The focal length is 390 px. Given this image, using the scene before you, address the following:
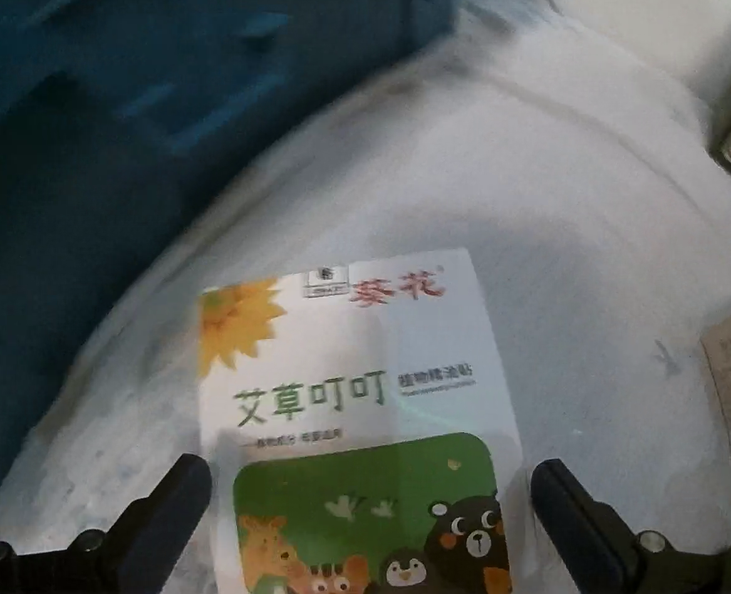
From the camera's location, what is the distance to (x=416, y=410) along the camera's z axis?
0.12 metres

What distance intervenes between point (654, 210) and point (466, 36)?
0.20m

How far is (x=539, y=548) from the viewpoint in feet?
0.32

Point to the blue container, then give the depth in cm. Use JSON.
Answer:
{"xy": [74, 131], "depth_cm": 6.9}

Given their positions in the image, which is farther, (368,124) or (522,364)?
(368,124)

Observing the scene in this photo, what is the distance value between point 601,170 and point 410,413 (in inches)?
6.43

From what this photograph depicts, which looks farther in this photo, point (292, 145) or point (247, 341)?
point (292, 145)

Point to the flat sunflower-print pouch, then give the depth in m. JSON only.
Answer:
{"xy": [362, 476], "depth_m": 0.112}

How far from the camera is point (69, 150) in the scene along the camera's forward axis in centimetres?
7.2

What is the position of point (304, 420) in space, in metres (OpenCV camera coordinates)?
(-0.020, 0.040, 0.121)

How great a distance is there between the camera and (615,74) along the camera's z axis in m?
0.23

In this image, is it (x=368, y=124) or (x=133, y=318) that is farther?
(x=368, y=124)

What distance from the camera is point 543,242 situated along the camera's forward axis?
0.493 feet

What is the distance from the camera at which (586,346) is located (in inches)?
5.05

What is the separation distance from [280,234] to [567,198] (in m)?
0.13

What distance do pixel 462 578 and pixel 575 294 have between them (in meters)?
0.11

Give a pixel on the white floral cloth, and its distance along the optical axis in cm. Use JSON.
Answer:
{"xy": [587, 276], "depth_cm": 14.2}

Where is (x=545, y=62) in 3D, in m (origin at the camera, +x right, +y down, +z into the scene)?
(0.133, -0.182, 0.229)

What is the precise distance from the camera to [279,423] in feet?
0.40

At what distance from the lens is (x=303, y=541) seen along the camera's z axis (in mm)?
102
